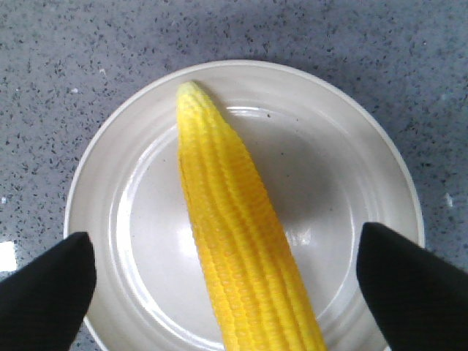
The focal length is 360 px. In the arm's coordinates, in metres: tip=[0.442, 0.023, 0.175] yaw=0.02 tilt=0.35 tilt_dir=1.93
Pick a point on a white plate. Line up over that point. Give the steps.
White plate: at (335, 175)
Where the gripper would land: (236, 219)
Offset right in the image ≈ 0.053 m
Offset up in the image ≈ 0.018 m
Image right, in the arm's axes = (cos(yaw), sin(yaw)) = (cos(0.02), sin(0.02)) = (1.000, 0.020)
Image up, in the arm's axes = (-sin(yaw), cos(yaw)) = (-0.020, 1.000)
Move = offset right × image right + offset up × image up = 0.053 × (1.000, 0.020) + 0.018 × (-0.020, 1.000) = (0.053, 0.019) m
Target = tip + move = (0.442, 0.023) + (0.053, 0.019) = (0.495, 0.042) m
Length of the move = √(0.053² + 0.019²) = 0.056 m
Lined up already (within 0.02 m)? 0.056 ≥ 0.02, so no
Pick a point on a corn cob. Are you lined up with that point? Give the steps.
Corn cob: at (260, 303)
Where the gripper would land: (236, 219)
Offset right in the image ≈ 0.011 m
Offset up in the image ≈ -0.035 m
Image right, in the arm's axes = (cos(yaw), sin(yaw)) = (cos(0.02), sin(0.02)) = (1.000, 0.020)
Image up, in the arm's axes = (-sin(yaw), cos(yaw)) = (-0.020, 1.000)
Move = offset right × image right + offset up × image up = 0.011 × (1.000, 0.020) + (-0.035) × (-0.020, 1.000) = (0.012, -0.035) m
Target = tip + move = (0.442, 0.023) + (0.012, -0.035) = (0.454, -0.012) m
Length of the move = √(0.012² + (-0.035)²) = 0.037 m
Lined up (within 0.02 m)? 0.037 ≥ 0.02, so no
